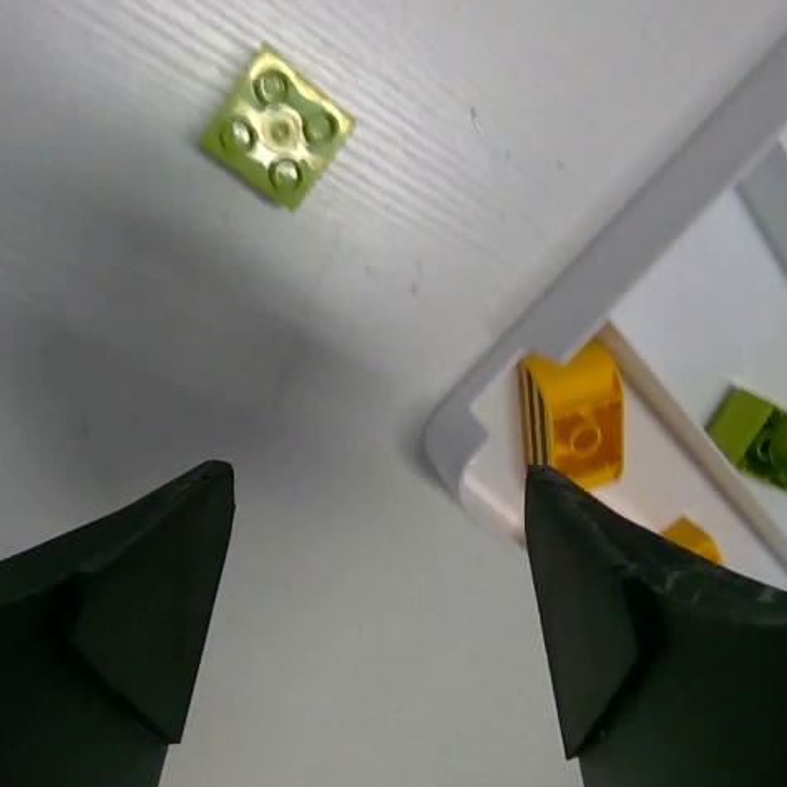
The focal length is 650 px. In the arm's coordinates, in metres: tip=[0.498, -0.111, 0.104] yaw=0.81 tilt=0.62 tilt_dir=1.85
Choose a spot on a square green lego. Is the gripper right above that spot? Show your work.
Square green lego: at (276, 131)
Spot straight below the gripper: (300, 369)
Gap right in the picture: about -0.007 m
Gap up in the picture: about 0.076 m
Picture right, in the arm's axes = (cos(yaw), sin(yaw)) = (cos(0.81), sin(0.81)) = (0.689, 0.724)
Picture up, in the arm's axes = (-sin(yaw), cos(yaw)) = (-0.724, 0.689)
Move = gap right * picture right + gap up * picture up = -0.007 * (0.689, 0.724) + 0.076 * (-0.724, 0.689) = (-0.060, 0.047) m
Target = tip + move = (0.498, -0.111) + (-0.060, 0.047) = (0.438, -0.064) m
Distance to move = sqrt((-0.060)^2 + 0.047^2) = 0.076 m
Lined up (within 0.02 m)? 0.076 >= 0.02, so no
